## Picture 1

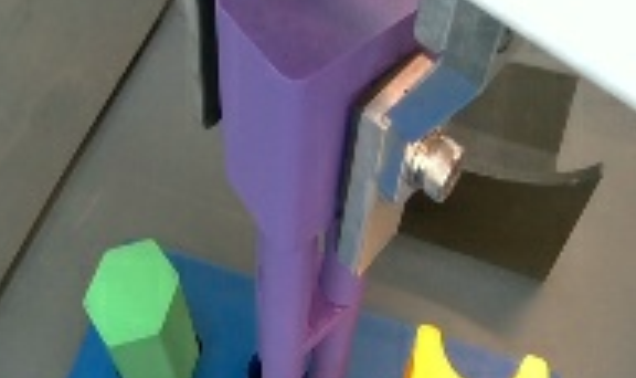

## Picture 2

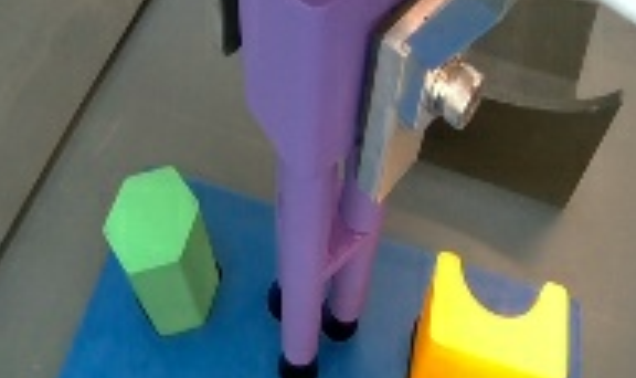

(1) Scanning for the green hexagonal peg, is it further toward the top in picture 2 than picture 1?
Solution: yes
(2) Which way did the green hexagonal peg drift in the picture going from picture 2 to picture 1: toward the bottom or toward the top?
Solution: toward the bottom
